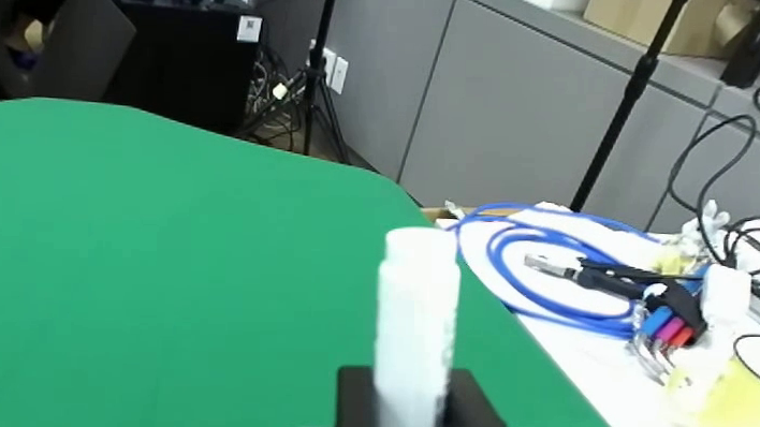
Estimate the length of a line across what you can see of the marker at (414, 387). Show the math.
Physical size ≈ 1.4 cm
Endpoints: (374, 384), (447, 391)
Size in pixels = √((447 - 374)² + (391 - 384)²) = 73 px
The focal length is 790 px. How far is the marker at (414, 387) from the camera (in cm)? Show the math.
Depth = focal length · physical size / size in pixels = 790 · 1.4 / 73 = 15.2 cm
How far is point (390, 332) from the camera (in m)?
0.154
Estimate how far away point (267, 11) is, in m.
2.913
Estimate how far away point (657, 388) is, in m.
0.697
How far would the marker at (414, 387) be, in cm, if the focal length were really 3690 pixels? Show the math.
Depth = focal length · physical size / size in pixels = 3690 · 1.4 / 73 = 70.8 cm
